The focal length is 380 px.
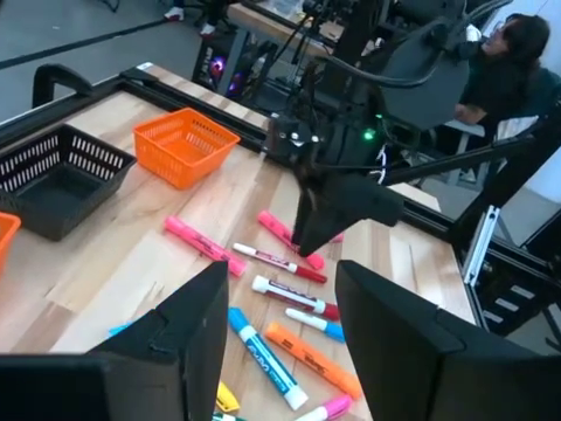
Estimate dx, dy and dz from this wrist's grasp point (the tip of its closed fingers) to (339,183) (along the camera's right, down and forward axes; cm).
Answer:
(4.7, -4.3, 21.3)

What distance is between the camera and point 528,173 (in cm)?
66.8

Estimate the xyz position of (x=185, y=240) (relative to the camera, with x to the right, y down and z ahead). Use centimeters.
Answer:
(-12.4, 3.9, 48.3)

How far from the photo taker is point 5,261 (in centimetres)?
34.2

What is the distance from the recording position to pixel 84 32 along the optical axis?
3.039 m

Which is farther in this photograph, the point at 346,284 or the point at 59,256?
the point at 59,256

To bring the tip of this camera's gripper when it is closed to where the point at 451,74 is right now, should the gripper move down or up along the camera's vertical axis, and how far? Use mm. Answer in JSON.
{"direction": "up", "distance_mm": 118}

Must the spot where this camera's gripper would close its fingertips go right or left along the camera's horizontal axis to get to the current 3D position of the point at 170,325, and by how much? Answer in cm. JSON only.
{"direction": "left", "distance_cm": 2.1}

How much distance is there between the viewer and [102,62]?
2.705m

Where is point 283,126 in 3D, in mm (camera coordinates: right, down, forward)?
(2, -76, 347)

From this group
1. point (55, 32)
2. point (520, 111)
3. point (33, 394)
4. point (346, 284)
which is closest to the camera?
point (33, 394)

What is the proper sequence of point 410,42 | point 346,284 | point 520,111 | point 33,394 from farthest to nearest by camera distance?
point 520,111
point 410,42
point 346,284
point 33,394

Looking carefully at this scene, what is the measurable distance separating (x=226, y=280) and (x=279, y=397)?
0.325 m

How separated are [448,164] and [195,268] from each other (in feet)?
1.593

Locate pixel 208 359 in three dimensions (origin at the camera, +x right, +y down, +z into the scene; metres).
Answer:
(-0.015, 0.030, 0.076)

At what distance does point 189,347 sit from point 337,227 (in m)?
0.321

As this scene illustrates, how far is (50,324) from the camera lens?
32.9 cm

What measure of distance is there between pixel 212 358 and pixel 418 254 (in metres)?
0.669

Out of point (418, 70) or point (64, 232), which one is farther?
point (64, 232)

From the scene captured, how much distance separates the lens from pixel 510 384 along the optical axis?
0.048 metres

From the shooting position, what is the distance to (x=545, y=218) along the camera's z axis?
10.718ft

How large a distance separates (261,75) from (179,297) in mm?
2968

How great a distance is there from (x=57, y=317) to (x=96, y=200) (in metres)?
0.145

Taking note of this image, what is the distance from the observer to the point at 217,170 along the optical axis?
2.112 ft

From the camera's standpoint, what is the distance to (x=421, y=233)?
30.05 inches

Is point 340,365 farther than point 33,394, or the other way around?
point 340,365

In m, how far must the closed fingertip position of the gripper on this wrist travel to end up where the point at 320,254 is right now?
0.474
